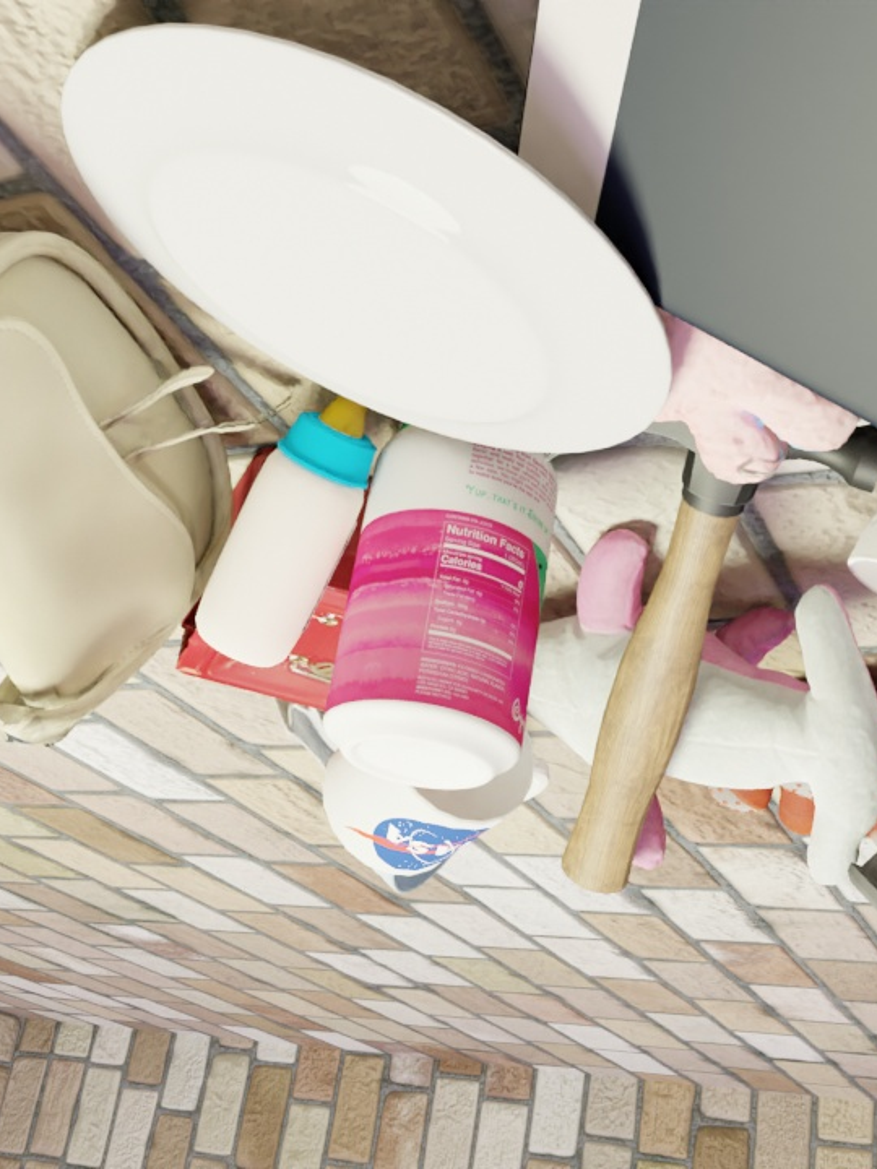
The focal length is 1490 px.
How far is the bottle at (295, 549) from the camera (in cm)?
69.1
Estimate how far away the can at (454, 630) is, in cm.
68.2
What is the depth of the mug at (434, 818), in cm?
85.7
